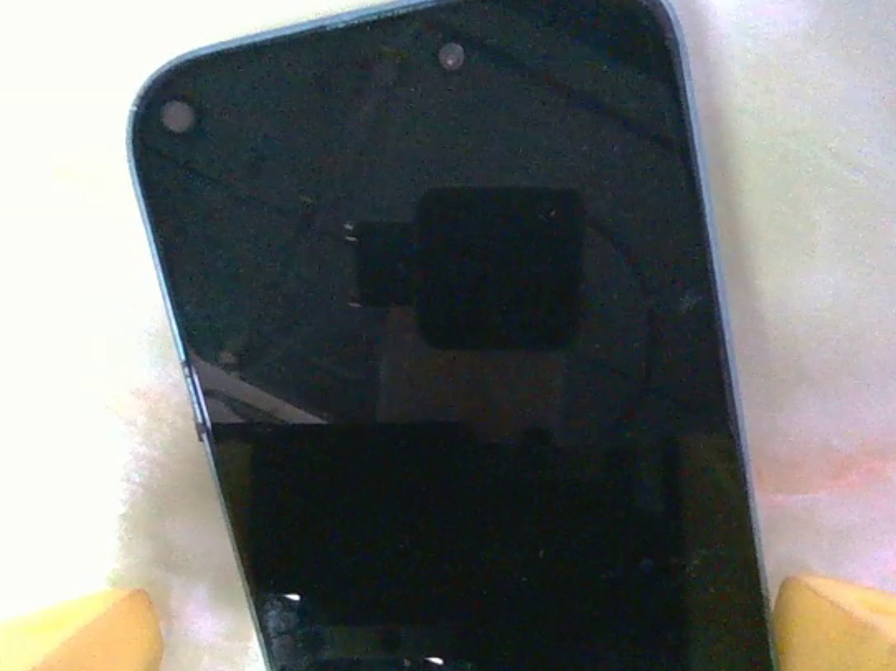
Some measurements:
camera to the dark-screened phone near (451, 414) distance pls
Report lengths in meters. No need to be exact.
0.09
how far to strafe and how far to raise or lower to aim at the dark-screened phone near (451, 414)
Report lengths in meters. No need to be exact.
left by 0.00, up by 0.03
